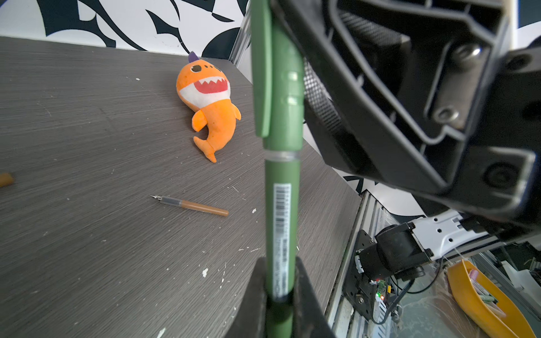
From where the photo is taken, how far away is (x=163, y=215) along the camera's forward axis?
0.290 metres

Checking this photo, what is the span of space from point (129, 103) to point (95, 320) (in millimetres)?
342

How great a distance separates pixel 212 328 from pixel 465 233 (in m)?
0.409

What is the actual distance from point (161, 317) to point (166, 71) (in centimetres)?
51.6

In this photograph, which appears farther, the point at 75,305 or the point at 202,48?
the point at 202,48

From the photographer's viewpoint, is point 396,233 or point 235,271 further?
point 396,233

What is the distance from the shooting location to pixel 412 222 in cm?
35.7

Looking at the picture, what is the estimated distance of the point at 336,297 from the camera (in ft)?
1.198

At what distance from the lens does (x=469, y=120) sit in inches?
2.39

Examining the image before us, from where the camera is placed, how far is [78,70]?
1.200 ft

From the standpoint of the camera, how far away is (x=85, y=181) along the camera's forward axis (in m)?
0.264

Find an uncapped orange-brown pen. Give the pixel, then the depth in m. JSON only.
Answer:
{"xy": [193, 206], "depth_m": 0.315}

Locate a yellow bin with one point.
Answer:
[482, 298]

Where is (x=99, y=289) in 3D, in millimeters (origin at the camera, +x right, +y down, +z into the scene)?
(-200, 134, 212)

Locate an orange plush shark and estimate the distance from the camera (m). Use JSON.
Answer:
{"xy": [208, 99], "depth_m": 0.417}

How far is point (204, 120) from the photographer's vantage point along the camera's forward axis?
1.397 ft

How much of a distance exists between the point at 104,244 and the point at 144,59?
0.447 m

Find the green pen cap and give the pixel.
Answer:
[278, 87]

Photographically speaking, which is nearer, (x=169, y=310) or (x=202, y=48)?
(x=169, y=310)

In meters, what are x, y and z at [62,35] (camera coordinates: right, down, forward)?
(-0.463, -0.252, 0.405)

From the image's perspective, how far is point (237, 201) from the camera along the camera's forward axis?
1.240ft
